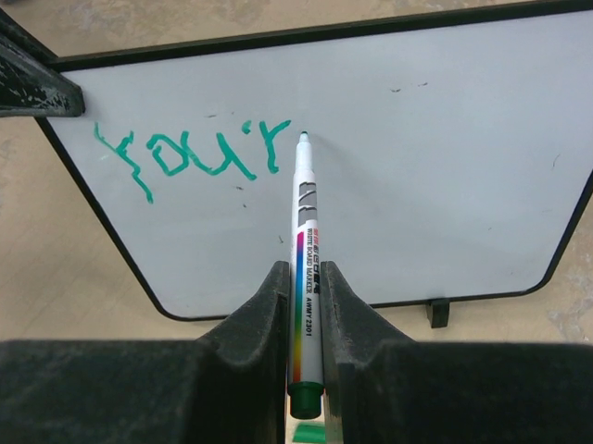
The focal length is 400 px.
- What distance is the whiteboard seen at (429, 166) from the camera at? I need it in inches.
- ~8.8 inches
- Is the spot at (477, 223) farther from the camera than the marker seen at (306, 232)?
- Yes
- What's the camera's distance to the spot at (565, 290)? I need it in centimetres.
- ~32.3 centimetres
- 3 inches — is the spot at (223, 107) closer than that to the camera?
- No
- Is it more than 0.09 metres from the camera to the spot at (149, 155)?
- Yes
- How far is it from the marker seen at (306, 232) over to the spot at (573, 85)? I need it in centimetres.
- ~15.2 centimetres
